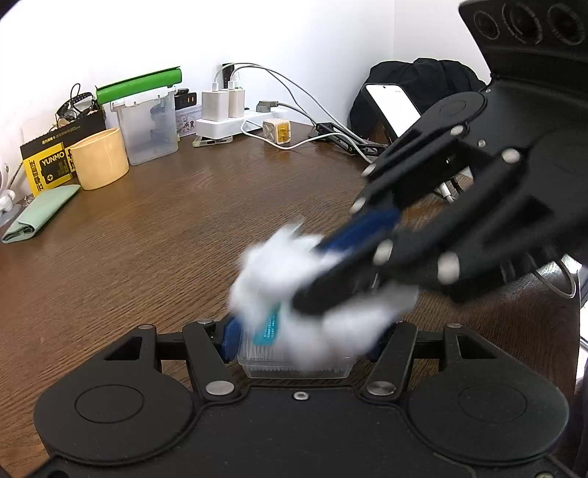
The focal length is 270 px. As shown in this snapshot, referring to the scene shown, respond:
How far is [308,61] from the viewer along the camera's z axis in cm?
68.4

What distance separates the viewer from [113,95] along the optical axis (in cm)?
29.6

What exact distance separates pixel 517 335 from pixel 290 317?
0.16 m

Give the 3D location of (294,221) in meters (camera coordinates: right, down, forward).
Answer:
(-0.007, -0.019, 0.243)

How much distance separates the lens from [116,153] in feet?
1.07

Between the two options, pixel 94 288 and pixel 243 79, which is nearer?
pixel 94 288

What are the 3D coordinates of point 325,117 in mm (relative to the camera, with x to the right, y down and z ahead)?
(75, -404, 819)

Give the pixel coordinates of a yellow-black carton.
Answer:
(48, 167)

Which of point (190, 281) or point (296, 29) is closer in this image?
point (190, 281)

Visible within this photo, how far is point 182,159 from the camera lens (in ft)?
1.26

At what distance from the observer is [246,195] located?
28.3 cm

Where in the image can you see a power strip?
(228,118)

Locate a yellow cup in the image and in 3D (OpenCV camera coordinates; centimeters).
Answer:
(99, 164), at (-29.1, -11.3, 30.6)

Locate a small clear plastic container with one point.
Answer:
(294, 362)

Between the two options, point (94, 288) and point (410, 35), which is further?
point (410, 35)

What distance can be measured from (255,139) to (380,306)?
41.8 centimetres

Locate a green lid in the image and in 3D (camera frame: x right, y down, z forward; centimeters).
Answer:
(141, 85), at (-24.7, -24.2, 31.8)

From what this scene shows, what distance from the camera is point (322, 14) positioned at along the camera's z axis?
2.032 feet

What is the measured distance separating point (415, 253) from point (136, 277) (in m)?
0.19

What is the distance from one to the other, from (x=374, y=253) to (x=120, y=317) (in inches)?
6.50

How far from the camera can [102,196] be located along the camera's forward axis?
29.9cm

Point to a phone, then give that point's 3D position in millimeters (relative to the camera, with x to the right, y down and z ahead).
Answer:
(393, 103), at (111, -169, 290)

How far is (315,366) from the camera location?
117 millimetres
